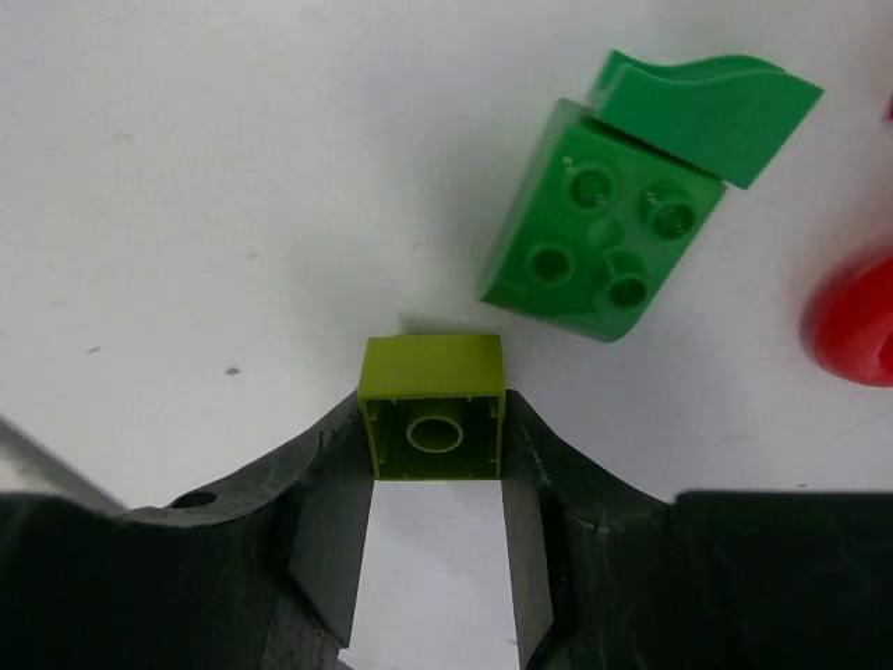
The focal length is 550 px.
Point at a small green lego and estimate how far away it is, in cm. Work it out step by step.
Location: (720, 112)
Opposite edges: (609, 57), (786, 139)
Span in pixels = √((786 − 609)² + (139 − 57)²) = 195 px
True span ≈ 3.5 cm
Depth = focal length × true span ÷ span in pixels = 550 × 3.5 ÷ 195 = 9.9 cm
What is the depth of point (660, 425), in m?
0.157
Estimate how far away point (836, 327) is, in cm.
12.1
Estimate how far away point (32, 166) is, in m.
0.125
